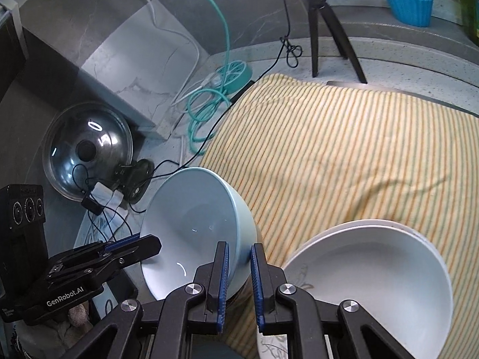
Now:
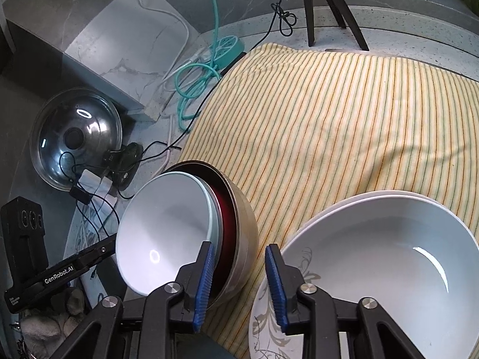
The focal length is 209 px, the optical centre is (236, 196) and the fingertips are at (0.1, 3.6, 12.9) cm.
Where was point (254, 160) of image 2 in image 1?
[261, 188]
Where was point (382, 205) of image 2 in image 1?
[365, 232]
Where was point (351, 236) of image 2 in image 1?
[339, 256]
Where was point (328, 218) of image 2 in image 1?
[321, 241]
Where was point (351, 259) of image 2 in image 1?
[339, 275]
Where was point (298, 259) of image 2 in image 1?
[296, 273]
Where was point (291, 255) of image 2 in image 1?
[290, 270]
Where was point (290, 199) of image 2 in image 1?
[291, 223]
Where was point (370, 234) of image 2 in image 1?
[354, 255]
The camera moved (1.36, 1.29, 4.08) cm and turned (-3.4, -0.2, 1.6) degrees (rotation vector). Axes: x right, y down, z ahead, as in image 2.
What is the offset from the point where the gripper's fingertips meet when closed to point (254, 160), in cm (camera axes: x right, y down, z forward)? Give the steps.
Match in image 1: (261, 188)
Lens distortion: small
With the camera's turn undone = (261, 188) rotated by (3.4, 0.2, -1.6) degrees = (261, 175)
Parallax in y = 175 - 160 = 15 px
Pixels from centre = 175 - 196 = -21 px
Depth = (focal length × move down - pixels from centre × move ahead) / parallax = (209 × 1.29 - (-21) × 4.08) / 15 = (269.61 - (-85.68)) / 15 = 355.29 / 15 = 23.7 cm
Right of the camera = (x - centre x) × depth / focal length = (254 - 236) × 23.7 / 209 = 2.0 cm
Down from the camera = (y - centre y) × depth / focal length = (160 - 196) × 23.7 / 209 = -4.1 cm
From the fingertips = (right, down, depth) - fingertips = (2.0, -4.1, 23.7) - (0.1, 3.6, 12.9) = (1.9, -7.7, 10.8) cm
Between the fingers? no
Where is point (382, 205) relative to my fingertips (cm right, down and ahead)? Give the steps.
Match in image 1: (365, 232)
Lens distortion: too large to triangulate
Estimated depth ≈ 11.1 cm
Right of the camera ≈ 9.5 cm
Down from the camera ≈ 0.6 cm
From the fingertips = (right, down, depth) - fingertips = (9.5, 0.6, 11.1) - (0.1, 3.6, 12.9) = (9.4, -3.0, -1.8) cm
Between the fingers? no
